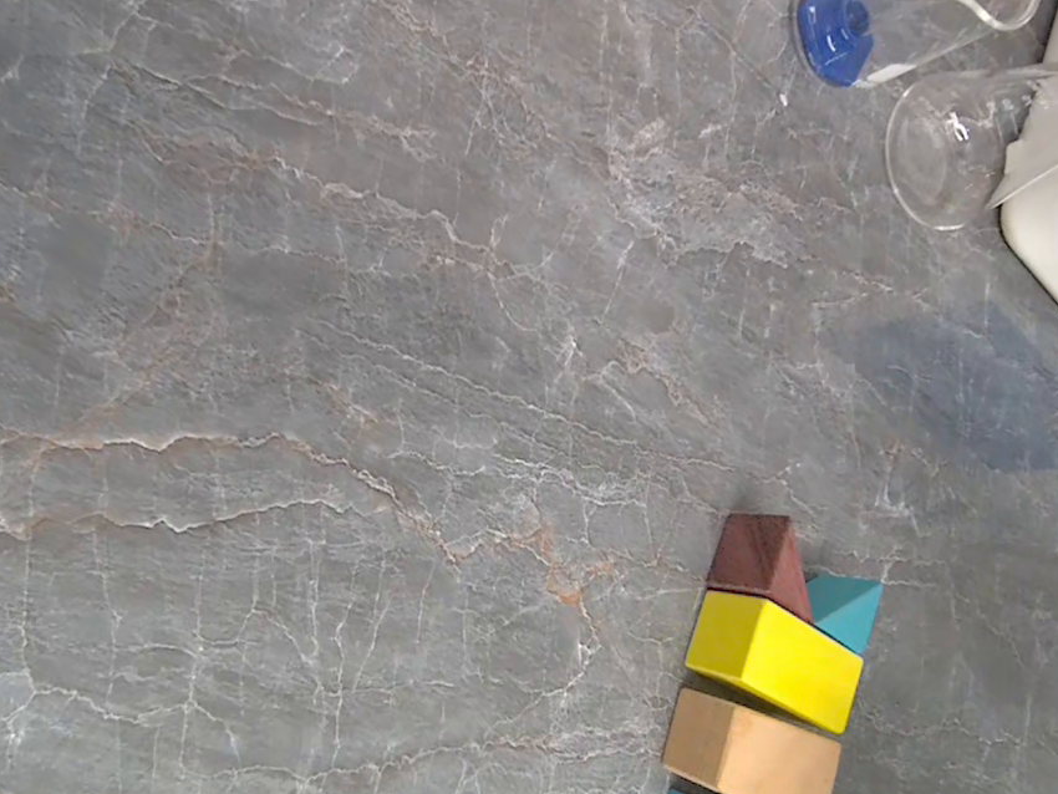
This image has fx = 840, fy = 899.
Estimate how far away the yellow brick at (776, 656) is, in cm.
32.2
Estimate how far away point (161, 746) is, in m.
0.232
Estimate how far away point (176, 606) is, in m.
0.234
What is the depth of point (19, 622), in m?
0.216
